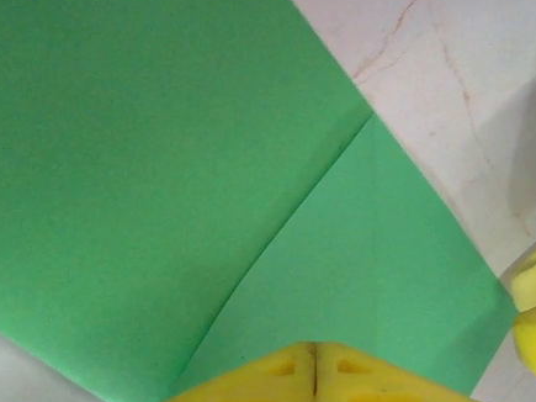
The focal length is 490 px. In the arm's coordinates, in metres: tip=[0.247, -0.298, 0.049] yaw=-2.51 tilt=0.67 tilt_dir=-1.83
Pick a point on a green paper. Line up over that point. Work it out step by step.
Green paper: at (131, 109)
Going straight down, the gripper lands at: (246, 321)
Gap right in the picture ≈ -0.026 m
Gap up in the picture ≈ 0.052 m
Picture right, in the arm's axes = (cos(yaw), sin(yaw)) = (cos(-2.51), sin(-2.51)) = (-0.807, -0.590)
Picture up, in the arm's axes = (-sin(yaw), cos(yaw)) = (0.590, -0.807)
Move = gap right × picture right + gap up × picture up = -0.026 × (-0.807, -0.590) + 0.052 × (0.590, -0.807) = (0.052, -0.027) m
Target = tip + move = (0.247, -0.298) + (0.052, -0.027) = (0.299, -0.325) m
Length of the move = √(0.052² + (-0.027)²) = 0.059 m
Lined up before moving (within 0.02 m)? 0.059 ≥ 0.02, so no
